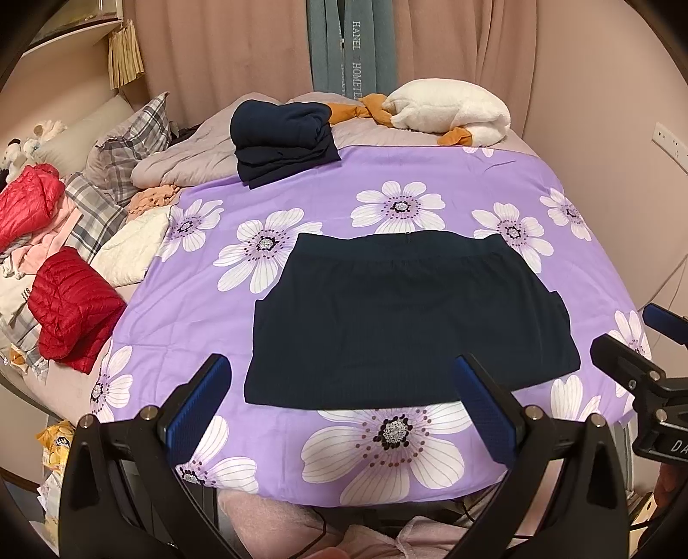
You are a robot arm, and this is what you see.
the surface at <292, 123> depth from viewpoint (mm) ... 644
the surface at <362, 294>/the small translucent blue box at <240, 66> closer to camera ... no small translucent blue box in this image
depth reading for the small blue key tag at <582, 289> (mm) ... small blue key tag not visible
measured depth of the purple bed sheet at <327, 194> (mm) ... 660
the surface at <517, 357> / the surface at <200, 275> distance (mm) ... 616
